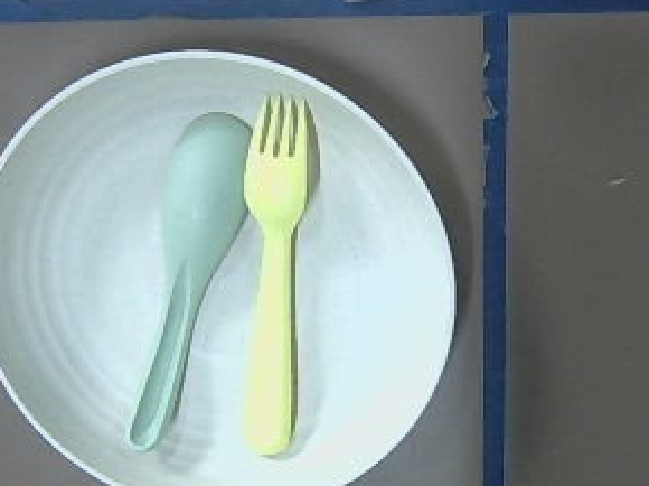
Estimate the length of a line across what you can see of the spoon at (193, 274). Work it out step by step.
Physical span ≈ 13.7 cm
Endpoints: (173, 415), (217, 112)
Span in the image = √((217 − 173)² + (415 − 112)²) = 306 px
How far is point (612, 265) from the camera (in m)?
0.45
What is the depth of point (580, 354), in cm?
46.1
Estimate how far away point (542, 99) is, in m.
0.43
